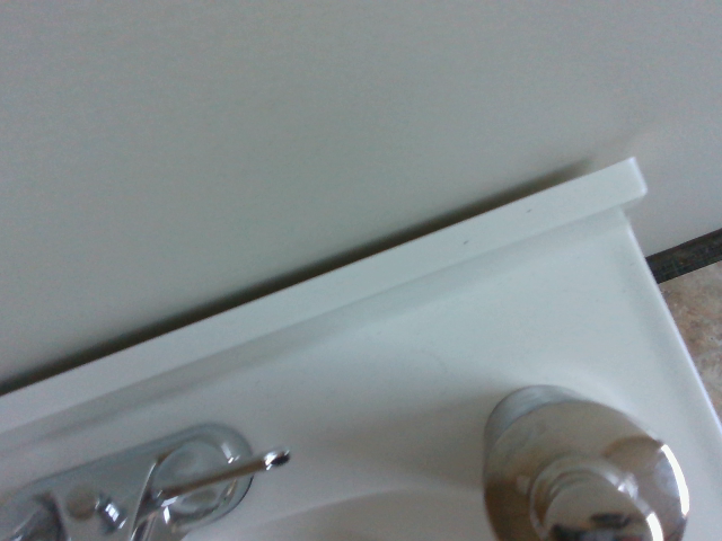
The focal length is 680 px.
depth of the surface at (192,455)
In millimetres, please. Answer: 351 millimetres
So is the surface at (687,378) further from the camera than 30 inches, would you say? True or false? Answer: False
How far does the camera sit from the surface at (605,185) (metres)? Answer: 0.294 metres
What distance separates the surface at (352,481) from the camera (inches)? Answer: 14.0 inches
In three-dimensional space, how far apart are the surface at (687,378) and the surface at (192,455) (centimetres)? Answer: 24.9 centimetres
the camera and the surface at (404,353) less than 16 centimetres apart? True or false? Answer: False
